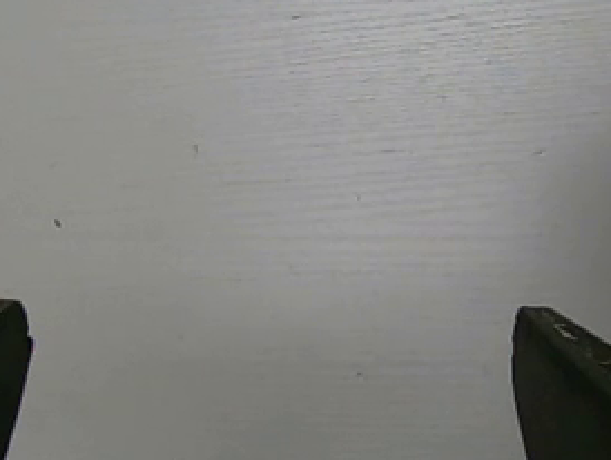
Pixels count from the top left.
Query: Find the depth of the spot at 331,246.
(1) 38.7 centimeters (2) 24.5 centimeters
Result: (1)
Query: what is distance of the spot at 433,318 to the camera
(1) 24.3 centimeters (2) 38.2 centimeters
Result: (2)
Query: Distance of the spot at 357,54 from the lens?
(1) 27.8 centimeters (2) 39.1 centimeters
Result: (2)
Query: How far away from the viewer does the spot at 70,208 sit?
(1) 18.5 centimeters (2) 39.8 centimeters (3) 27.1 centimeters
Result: (2)
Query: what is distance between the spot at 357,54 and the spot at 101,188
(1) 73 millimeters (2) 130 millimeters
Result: (2)
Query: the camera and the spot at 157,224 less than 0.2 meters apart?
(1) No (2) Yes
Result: (1)
